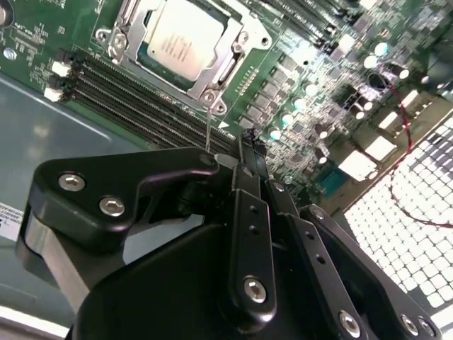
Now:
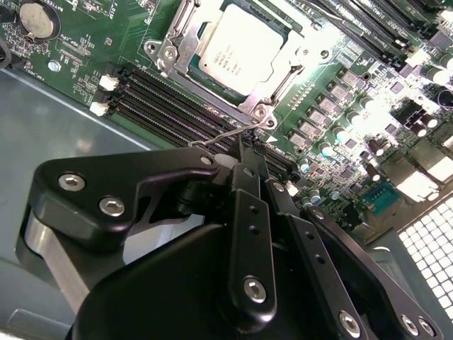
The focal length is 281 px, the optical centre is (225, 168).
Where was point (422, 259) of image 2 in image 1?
[361, 233]
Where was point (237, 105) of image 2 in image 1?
[186, 91]
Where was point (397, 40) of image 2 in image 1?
[329, 28]
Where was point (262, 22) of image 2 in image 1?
[203, 10]
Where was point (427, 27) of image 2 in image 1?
[350, 14]
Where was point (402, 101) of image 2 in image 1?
[341, 86]
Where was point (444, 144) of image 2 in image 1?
[379, 125]
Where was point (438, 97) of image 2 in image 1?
[368, 80]
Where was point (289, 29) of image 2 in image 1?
[228, 17]
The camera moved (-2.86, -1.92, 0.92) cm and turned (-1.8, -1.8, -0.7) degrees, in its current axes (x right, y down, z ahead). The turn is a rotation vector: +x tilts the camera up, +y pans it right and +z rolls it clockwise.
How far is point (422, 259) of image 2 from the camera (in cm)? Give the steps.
Same point in image 1: (361, 233)
Lens distortion: small
Corrected for the turn = (361, 233) rotated by (1.8, 1.8, 0.7) degrees = (370, 226)
Parallax in x = 370 − 422 = -52 px
Pixels from centre = 370 − 225 = 145 px
Depth = (focal length × move right − pixels from centre × move ahead) / parallax = (281 × (-2.86) − 145 × 0.92) / (-52) = (-803.66 − 133.4) / (-52) = -937.06 / (-52) = 18.0 cm
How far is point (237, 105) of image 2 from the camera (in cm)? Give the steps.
Same point in image 1: (186, 91)
Lens distortion: small
Corrected for the turn = (186, 91) rotated by (1.8, 1.8, 0.7) degrees = (196, 81)
Parallax in x = 196 − 237 = -41 px
Pixels from centre = 196 − 225 = -29 px
Depth = (focal length × move right − pixels from centre × move ahead) / parallax = (281 × (-2.86) − (-29) × 0.92) / (-41) = (-803.66 − (-26.68)) / (-41) = -776.98 / (-41) = 19.0 cm
